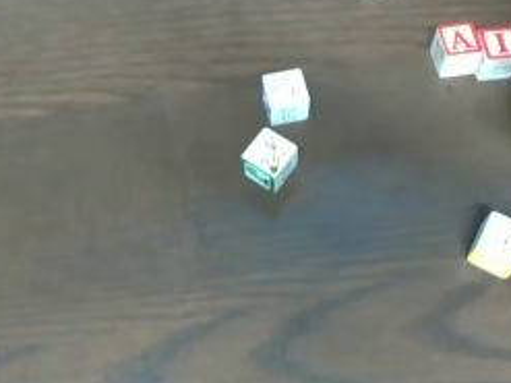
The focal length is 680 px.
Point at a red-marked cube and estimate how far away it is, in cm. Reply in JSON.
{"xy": [454, 50], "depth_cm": 52.2}
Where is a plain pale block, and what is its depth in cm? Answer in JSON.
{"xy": [505, 234], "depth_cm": 45.5}
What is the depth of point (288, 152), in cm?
48.1
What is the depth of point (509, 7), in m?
0.579
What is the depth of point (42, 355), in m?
0.447
